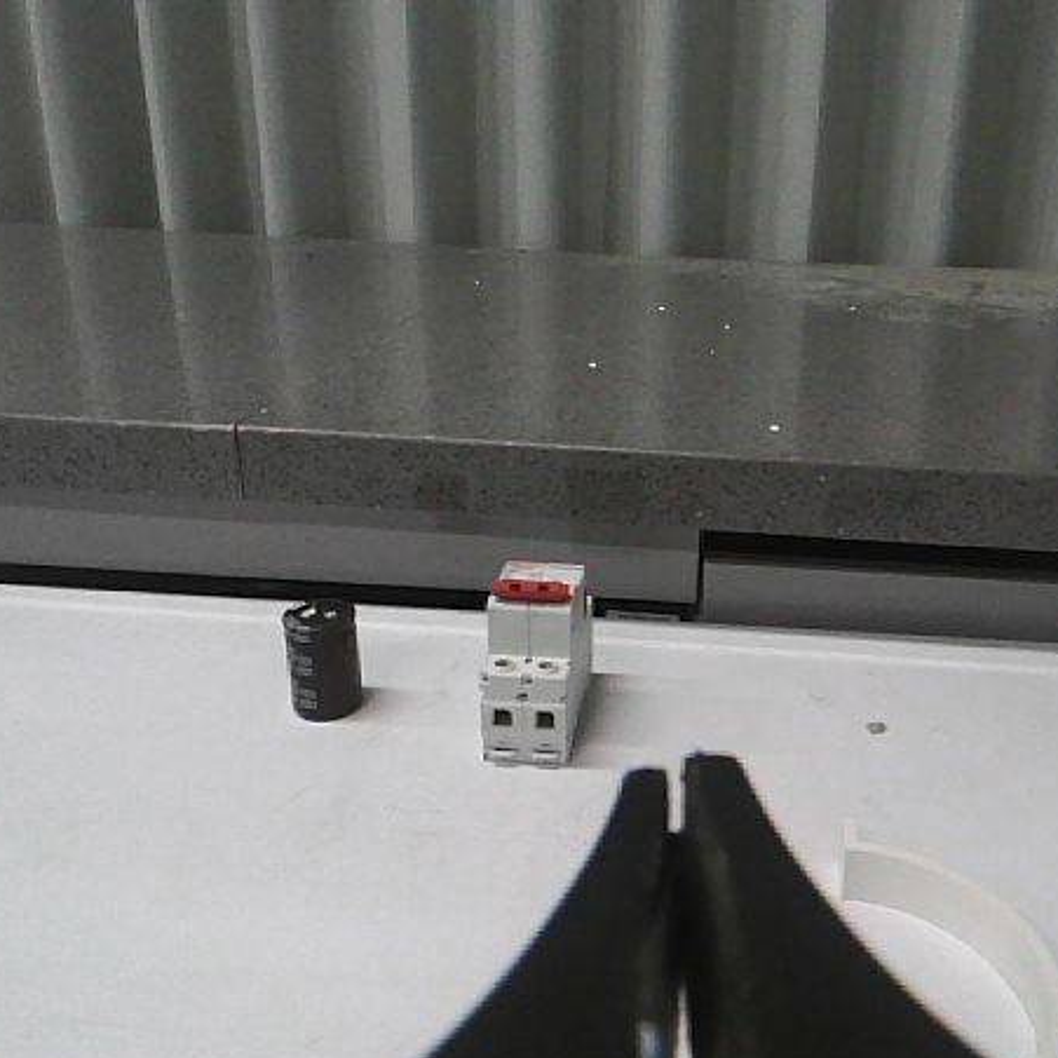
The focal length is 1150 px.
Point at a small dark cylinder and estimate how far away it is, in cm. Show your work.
Pixel: (317, 627)
Edges: (316, 602), (330, 718)
Span in the image = √((330 − 316)² + (718 − 602)²) = 117 px
Physical span ≈ 5.2 cm
Depth = focal length × physical span / span in the image = 1150 × 5.2 / 117 = 51.1 cm
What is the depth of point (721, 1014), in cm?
7.7
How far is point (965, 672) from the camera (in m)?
0.56
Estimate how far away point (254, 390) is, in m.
0.62
